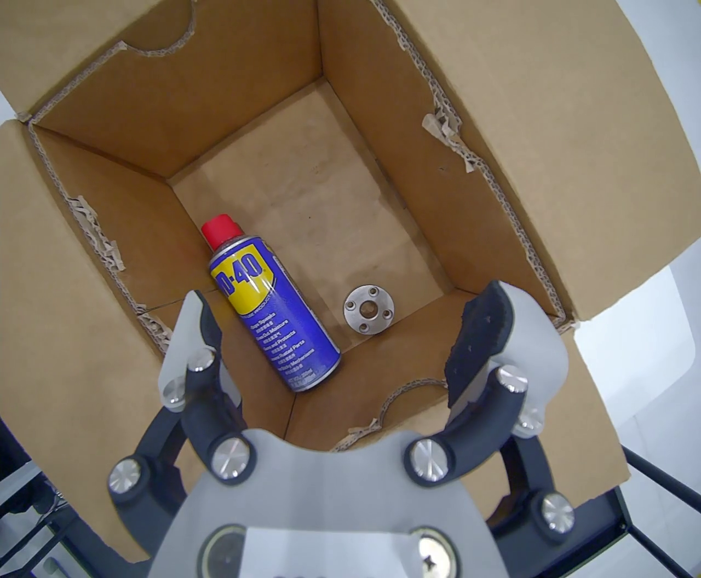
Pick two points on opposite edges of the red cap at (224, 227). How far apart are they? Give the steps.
Physical size ≈ 3.3 cm
Opposite edges: (205, 238), (235, 222)
Size in pixels = sqrt((235 - 205)^2 + (238 - 222)^2) = 34 px
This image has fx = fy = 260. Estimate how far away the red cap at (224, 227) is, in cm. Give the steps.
Depth = focal length * physical size / size in pixels = 260 * 3.3 / 34 = 25.2 cm
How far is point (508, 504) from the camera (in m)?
0.065
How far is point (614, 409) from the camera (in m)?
0.327
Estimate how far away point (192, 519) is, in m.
0.048
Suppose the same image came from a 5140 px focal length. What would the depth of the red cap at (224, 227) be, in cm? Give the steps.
Depth = focal length * physical size / size in pixels = 5140 * 3.3 / 34 = 498.9 cm
